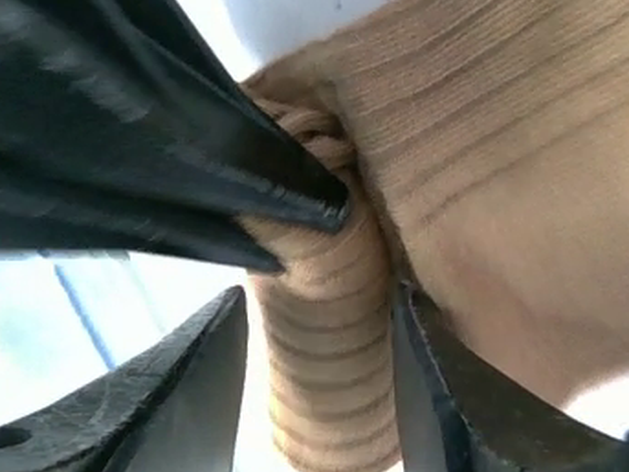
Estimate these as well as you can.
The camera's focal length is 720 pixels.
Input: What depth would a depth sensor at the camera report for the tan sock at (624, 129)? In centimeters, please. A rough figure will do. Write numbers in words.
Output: eleven centimetres
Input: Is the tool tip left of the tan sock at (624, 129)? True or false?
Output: true
